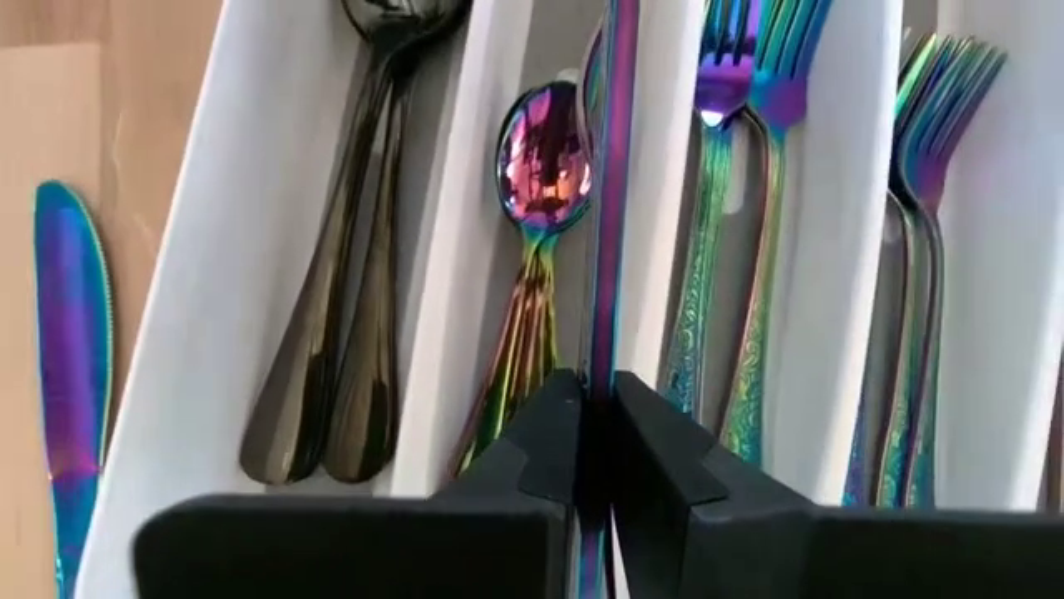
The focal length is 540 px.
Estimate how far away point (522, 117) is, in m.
0.162
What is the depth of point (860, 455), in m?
0.175
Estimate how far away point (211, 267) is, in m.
0.134
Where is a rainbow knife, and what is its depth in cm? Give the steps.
Position in the image: (68, 366)
Edges: (43, 390), (112, 388)
Apparent size = sqrt((112 - 43)^2 + (390 - 388)^2) = 69 px
Physical size: about 2.1 cm
Distance from the camera = focal length * physical size / apparent size = 540 * 2.1 / 69 = 16.4 cm
